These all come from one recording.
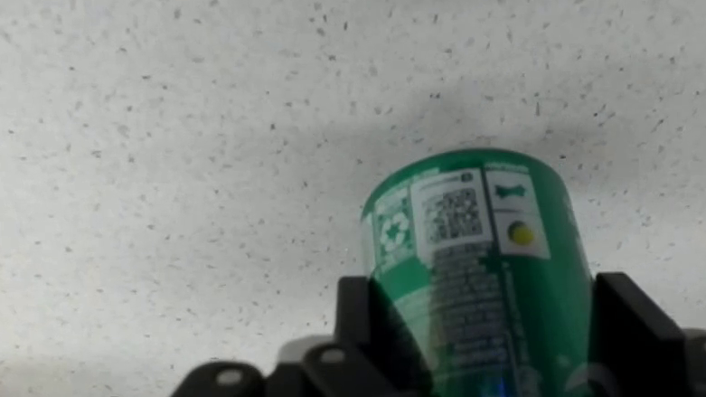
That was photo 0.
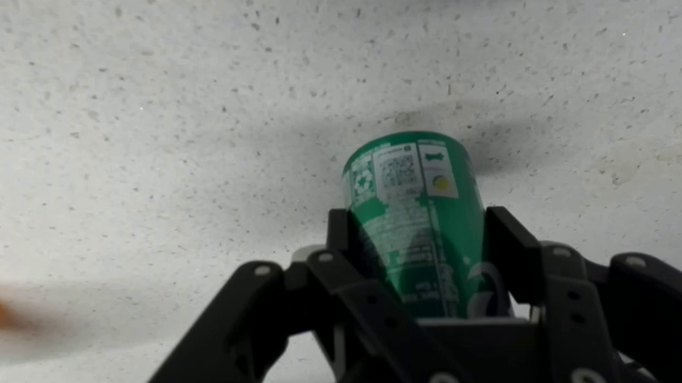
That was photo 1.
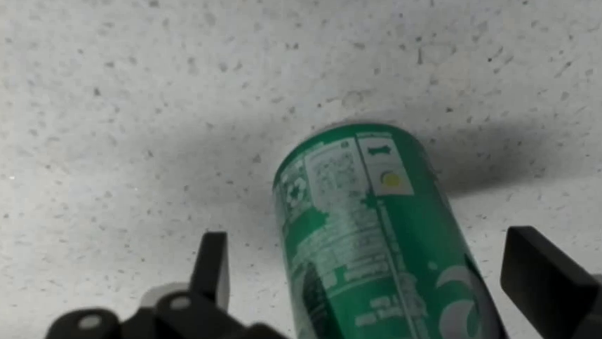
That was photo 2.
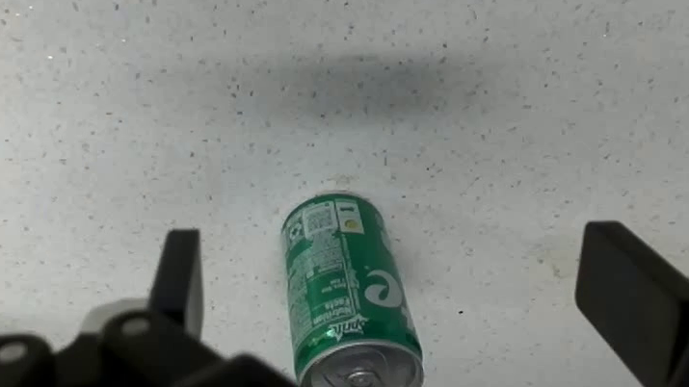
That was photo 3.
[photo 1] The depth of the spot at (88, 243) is 22.8 cm.
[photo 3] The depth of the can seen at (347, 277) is 32.1 cm.
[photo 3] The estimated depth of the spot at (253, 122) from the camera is 34.2 cm.
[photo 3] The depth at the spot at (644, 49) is 35.0 cm.
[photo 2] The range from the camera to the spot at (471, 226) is 23.4 cm.
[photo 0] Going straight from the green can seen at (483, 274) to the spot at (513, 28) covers 11.7 cm.
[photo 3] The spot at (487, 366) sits 48.5 cm from the camera.
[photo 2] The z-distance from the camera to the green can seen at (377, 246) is 13.9 cm.
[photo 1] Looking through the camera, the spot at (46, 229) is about 21.4 cm away.
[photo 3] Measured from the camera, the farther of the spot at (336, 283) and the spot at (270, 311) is the spot at (270, 311).
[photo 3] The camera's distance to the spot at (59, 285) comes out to 38.9 cm.
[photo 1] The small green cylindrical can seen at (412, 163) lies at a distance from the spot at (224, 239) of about 13.5 cm.
